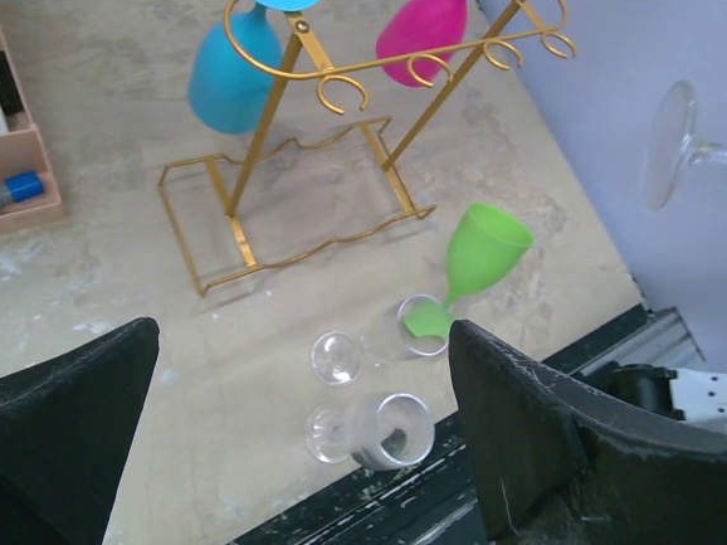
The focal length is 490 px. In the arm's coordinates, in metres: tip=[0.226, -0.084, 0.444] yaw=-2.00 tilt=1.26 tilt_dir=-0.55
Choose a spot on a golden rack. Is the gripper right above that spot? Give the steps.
Golden rack: pixel (303, 38)
Spot straight below the gripper: (181, 423)
Error right in the picture ≈ 0.026 m
Error up in the picture ≈ 0.221 m
Picture right, in the arm's axes = (cos(yaw), sin(yaw)) = (cos(-2.00), sin(-2.00)) = (-0.416, -0.909)
Picture up, in the arm's axes = (-sin(yaw), cos(yaw)) = (0.909, -0.416)
Move = error right × picture right + error up × picture up = 0.026 × (-0.416, -0.909) + 0.221 × (0.909, -0.416) = (0.190, -0.116) m
Target = tip + move = (0.226, -0.084) + (0.190, -0.116) = (0.416, -0.200) m
Distance to move = √(0.190² + (-0.116)²) = 0.223 m
Lined up (within 0.02 m)? 0.223 ≥ 0.02, so no
